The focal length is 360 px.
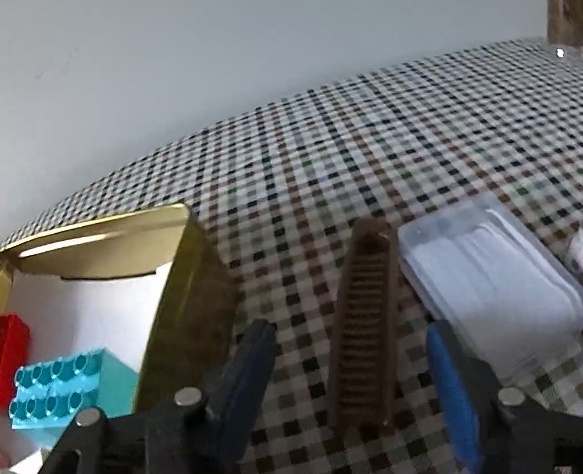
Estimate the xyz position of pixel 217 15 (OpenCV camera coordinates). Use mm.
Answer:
(-78, -206, 284)

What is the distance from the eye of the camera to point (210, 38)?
0.976 ft

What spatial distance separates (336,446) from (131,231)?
13.5 centimetres

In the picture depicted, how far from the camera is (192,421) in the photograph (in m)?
0.073

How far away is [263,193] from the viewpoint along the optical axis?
23.2 cm

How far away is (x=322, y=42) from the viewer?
12.63 inches

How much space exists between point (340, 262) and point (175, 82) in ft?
0.859

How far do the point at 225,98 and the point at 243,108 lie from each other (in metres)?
0.022

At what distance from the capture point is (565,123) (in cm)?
20.3

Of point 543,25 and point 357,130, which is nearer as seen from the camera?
point 357,130

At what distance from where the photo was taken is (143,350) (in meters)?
0.161

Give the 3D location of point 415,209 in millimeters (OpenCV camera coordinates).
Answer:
(67, -15, 184)

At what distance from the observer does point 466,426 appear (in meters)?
0.061

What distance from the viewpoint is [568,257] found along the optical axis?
0.387 ft

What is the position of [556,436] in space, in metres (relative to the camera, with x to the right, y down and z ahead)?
(0.052, 0.042, 0.049)

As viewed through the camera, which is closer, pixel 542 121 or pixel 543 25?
pixel 542 121

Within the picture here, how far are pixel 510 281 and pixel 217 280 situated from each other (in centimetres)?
12.3

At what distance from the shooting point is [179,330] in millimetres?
121

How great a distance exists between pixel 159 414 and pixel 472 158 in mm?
214

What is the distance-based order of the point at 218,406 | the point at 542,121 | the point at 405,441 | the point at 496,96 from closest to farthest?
the point at 218,406 < the point at 405,441 < the point at 542,121 < the point at 496,96

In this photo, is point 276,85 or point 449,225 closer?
point 449,225

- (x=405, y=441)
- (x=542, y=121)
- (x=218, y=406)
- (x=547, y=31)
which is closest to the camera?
(x=218, y=406)

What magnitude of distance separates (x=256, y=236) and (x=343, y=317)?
0.091 m
